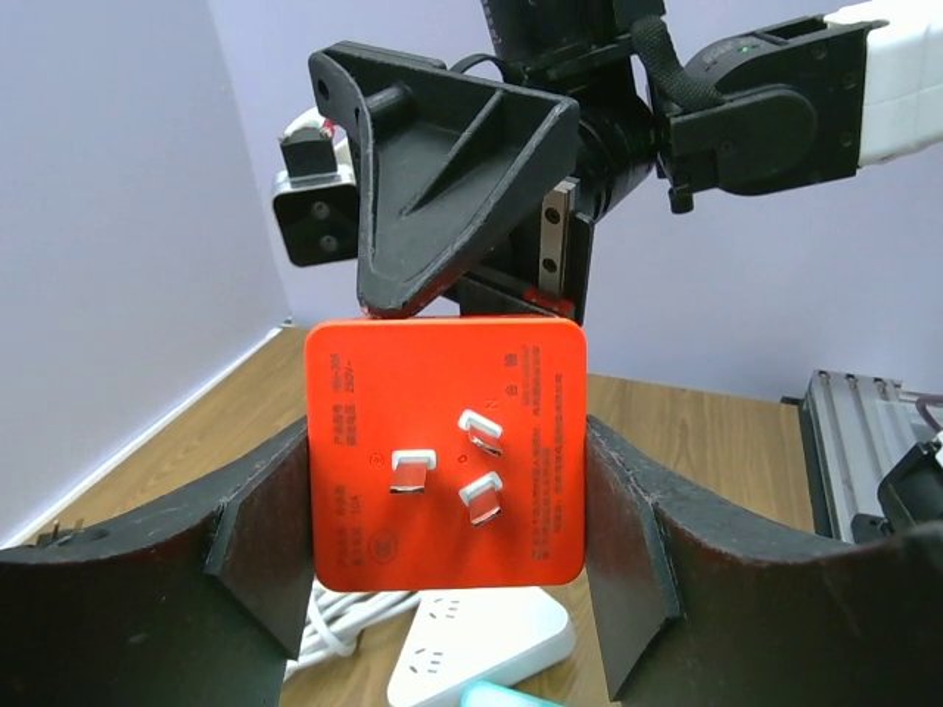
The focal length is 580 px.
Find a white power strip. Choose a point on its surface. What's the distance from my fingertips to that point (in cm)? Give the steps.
Where the fingertips would meet: at (452, 424), depth: about 14.9 cm
White power strip: at (498, 637), depth: about 40.1 cm
Ahead = object depth - fingertip depth = 40.1 - 14.9 = 25.2 cm
Right of the fingertips: about 2.2 cm
Down from the fingertips: about 17.6 cm
Total distance = sqrt(ahead^2 + right^2 + down^2) = sqrt(25.2^2 + 2.2^2 + 17.6^2) = 30.8 cm
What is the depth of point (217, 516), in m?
0.084
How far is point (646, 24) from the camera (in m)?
0.223
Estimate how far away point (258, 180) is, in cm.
80.2
